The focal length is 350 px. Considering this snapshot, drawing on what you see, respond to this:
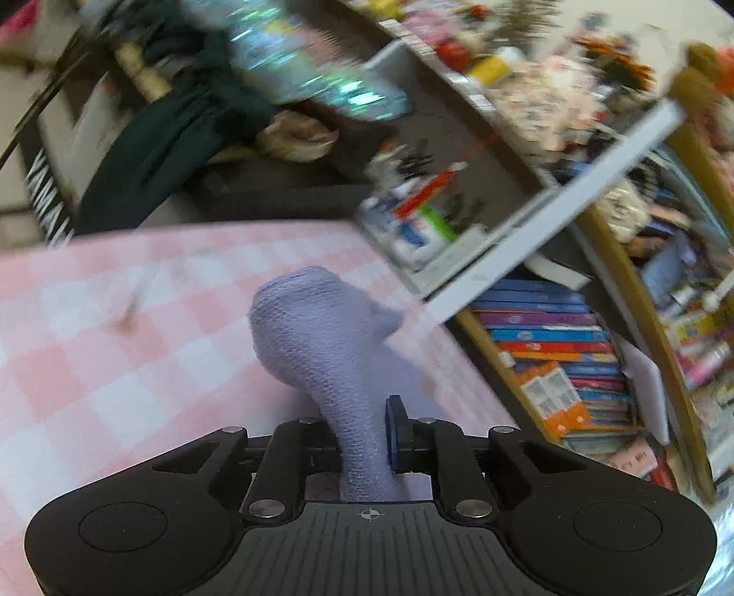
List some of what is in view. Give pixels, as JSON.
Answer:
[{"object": "lavender fabric", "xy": [319, 343]}]

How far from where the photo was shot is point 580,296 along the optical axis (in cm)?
57.6

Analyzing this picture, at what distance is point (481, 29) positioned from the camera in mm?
584

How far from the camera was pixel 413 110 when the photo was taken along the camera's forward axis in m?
0.769

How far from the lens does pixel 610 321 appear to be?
603 mm

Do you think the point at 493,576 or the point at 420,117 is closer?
the point at 493,576

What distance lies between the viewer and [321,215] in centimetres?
44.2

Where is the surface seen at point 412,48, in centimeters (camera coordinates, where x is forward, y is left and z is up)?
(53.8, -8.3, 46.7)

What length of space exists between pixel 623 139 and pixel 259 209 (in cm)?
54.9

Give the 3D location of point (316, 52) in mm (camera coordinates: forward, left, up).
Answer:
(394, 69, 336)

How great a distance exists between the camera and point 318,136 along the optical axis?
40.0 cm

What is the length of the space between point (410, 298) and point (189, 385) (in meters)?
0.407

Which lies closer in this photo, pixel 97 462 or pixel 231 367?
pixel 97 462

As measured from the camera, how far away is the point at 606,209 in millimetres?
466

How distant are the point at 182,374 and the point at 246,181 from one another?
0.719 feet

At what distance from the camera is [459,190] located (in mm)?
745

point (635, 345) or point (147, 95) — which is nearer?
point (147, 95)

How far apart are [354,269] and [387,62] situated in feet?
1.474
